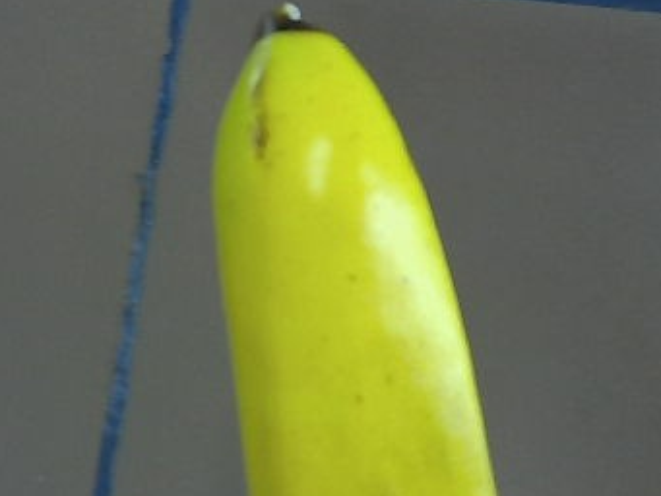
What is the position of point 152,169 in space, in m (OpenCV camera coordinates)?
(-0.090, -0.039, 0.446)

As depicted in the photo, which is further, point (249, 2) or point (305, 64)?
point (249, 2)

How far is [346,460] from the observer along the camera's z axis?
0.126 meters

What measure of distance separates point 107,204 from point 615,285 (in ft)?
0.812

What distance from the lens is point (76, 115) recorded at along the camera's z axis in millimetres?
461

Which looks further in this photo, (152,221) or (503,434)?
(152,221)

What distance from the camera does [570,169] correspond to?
38.1 cm

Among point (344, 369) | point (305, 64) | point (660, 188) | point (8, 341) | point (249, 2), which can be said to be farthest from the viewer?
point (8, 341)

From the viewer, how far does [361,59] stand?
0.410 metres

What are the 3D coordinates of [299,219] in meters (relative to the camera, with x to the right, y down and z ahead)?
(-0.005, -0.004, 0.135)

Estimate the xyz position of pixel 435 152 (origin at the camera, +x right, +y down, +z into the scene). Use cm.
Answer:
(4.7, -4.3, 40.0)

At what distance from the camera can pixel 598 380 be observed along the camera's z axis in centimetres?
37.9

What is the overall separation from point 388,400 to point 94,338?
0.356 metres

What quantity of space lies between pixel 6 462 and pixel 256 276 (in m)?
0.390

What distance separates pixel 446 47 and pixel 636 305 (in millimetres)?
136

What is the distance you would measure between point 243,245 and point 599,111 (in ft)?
0.901

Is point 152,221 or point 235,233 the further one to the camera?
point 152,221

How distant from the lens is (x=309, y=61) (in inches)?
5.95

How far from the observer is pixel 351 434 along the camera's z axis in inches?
4.98

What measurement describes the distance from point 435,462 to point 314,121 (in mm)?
55

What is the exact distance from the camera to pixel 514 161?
38.8cm

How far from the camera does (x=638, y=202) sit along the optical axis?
14.67 inches

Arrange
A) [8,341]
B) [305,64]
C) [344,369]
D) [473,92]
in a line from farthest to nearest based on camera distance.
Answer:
[8,341], [473,92], [305,64], [344,369]
